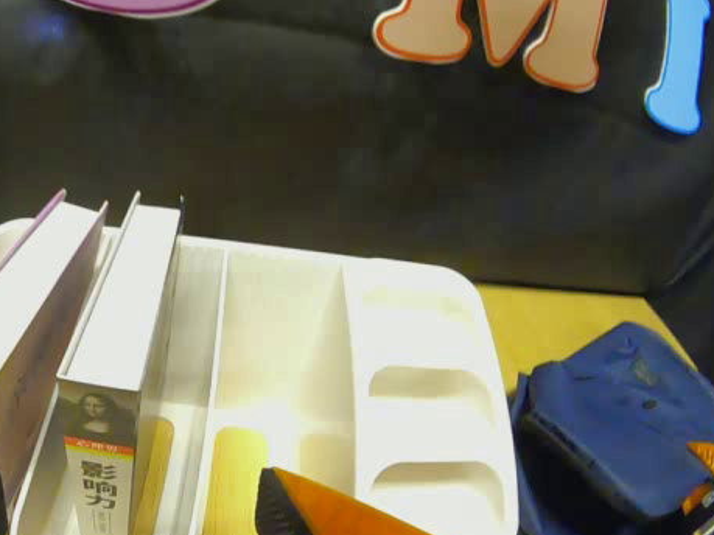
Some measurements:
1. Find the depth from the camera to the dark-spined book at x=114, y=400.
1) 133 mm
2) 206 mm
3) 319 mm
1) 133 mm
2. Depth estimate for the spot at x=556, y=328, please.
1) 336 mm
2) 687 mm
2) 687 mm
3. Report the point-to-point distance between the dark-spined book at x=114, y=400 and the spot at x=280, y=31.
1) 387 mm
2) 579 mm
1) 387 mm
